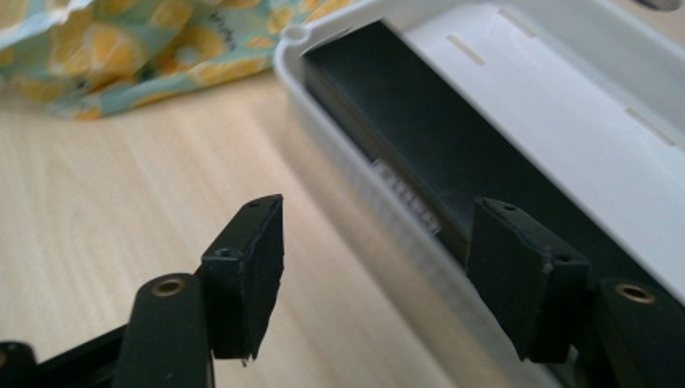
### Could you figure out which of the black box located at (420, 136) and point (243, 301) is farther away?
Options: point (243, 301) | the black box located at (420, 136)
the black box located at (420, 136)

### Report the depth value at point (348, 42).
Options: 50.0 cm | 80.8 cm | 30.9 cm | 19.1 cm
19.1 cm

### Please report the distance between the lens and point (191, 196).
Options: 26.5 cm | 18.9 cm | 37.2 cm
18.9 cm

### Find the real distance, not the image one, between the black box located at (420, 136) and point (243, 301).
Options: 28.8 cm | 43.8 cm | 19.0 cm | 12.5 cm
12.5 cm

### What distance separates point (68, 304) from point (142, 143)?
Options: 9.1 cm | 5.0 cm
9.1 cm

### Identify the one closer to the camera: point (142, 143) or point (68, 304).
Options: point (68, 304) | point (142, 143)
point (68, 304)

